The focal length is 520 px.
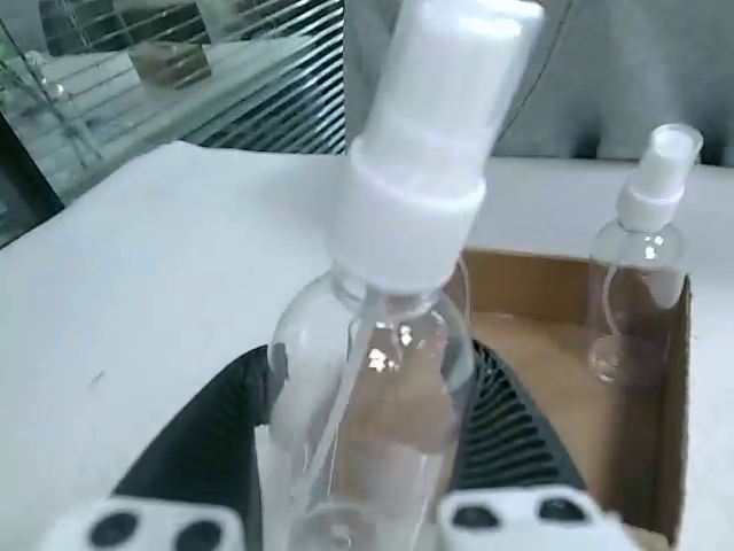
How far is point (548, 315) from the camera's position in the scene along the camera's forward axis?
335mm

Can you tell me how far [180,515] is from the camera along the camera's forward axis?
72 mm

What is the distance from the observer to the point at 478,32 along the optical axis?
0.227 feet

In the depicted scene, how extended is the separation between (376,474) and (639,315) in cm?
21.5

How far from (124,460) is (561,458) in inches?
12.74

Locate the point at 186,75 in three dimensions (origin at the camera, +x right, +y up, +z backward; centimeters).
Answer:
(-30.2, 31.5, -81.7)

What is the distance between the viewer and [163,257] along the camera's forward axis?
0.52 metres

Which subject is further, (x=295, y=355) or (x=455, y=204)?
(x=295, y=355)

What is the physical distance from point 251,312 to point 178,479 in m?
0.34

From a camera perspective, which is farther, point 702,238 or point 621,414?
point 702,238

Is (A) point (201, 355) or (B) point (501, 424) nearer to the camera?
(B) point (501, 424)

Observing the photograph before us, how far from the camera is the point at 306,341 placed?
107 millimetres

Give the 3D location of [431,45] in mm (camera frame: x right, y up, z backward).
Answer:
(7, 31, -71)

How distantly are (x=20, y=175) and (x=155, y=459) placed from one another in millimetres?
681

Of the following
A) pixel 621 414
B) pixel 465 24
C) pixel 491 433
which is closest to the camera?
pixel 465 24

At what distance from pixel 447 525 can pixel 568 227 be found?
0.37m

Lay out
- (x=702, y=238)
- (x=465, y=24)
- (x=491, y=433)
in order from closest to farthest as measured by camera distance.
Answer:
(x=465, y=24) → (x=491, y=433) → (x=702, y=238)

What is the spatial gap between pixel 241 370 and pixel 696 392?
266mm

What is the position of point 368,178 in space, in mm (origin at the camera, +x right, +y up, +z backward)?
(-2, 15, -82)

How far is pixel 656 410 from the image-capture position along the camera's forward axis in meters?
0.28

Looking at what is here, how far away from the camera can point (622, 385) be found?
0.29 metres

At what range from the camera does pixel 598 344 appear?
0.30 m

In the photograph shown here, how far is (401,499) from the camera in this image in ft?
0.39
